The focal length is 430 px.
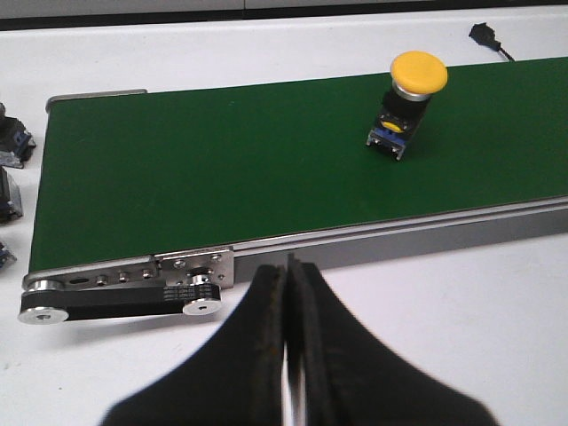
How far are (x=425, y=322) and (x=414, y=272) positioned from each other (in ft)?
0.138

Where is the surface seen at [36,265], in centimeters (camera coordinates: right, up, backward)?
(-15.6, -4.6, -27.6)

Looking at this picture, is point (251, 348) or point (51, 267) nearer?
point (251, 348)

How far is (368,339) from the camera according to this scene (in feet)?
0.260

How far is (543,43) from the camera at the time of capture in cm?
55.2

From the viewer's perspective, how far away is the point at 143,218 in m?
0.300

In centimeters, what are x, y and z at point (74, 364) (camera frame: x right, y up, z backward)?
(-15.0, -12.1, -31.2)

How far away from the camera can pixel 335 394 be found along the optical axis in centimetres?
6.3

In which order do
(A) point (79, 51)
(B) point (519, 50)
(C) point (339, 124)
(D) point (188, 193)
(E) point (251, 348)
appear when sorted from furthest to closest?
(B) point (519, 50), (A) point (79, 51), (C) point (339, 124), (D) point (188, 193), (E) point (251, 348)

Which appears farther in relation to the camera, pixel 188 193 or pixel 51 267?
pixel 188 193

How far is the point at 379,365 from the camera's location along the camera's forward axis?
0.070 metres

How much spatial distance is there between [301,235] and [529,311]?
206 mm

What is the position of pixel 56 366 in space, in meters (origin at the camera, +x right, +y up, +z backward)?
(-0.161, -0.123, -0.310)

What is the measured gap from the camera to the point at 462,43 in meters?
0.540

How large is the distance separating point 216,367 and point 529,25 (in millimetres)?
648

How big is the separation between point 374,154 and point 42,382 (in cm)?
29.2

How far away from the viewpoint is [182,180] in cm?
32.0

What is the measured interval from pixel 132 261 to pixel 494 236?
303 mm

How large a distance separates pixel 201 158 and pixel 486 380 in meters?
0.270

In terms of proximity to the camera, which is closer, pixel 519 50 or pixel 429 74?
pixel 429 74

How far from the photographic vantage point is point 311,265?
0.117 meters

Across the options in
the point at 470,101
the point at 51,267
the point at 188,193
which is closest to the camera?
the point at 51,267

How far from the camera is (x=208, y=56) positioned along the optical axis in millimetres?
498
